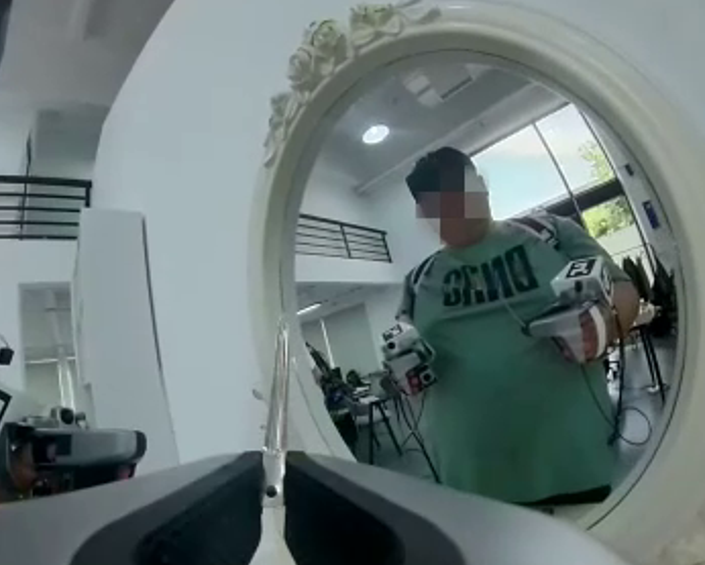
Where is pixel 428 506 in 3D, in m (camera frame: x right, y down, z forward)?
(0.022, 0.056, 0.069)

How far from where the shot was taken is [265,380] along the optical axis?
43.0 centimetres

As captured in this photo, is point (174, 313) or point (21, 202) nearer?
point (174, 313)

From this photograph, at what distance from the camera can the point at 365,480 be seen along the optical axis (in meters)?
0.083

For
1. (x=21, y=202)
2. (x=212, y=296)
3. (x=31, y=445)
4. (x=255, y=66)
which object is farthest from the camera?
(x=21, y=202)

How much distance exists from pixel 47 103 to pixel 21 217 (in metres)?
1.477

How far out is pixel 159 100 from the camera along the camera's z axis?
2.918 feet

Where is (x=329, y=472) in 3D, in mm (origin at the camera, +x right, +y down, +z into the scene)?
(-5, 59, 86)

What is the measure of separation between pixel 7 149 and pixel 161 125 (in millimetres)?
3448

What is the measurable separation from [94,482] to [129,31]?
14.739 ft

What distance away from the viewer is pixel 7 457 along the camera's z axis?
126 mm

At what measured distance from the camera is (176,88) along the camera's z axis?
2.544 ft

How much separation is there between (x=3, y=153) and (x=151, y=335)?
11.969ft

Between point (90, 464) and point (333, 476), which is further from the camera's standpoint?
point (90, 464)

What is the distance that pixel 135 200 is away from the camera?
1082 millimetres

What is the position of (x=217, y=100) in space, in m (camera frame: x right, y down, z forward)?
(-0.283, -0.414, 0.589)

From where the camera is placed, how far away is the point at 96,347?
72.8cm

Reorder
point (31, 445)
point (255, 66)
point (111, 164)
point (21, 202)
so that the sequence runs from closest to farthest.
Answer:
point (31, 445), point (255, 66), point (111, 164), point (21, 202)

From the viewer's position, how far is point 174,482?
0.223ft

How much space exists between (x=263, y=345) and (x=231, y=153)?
383 mm

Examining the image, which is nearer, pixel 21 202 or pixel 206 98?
pixel 206 98

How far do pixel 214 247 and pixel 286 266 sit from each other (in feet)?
0.789

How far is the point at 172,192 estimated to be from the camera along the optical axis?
0.771 metres
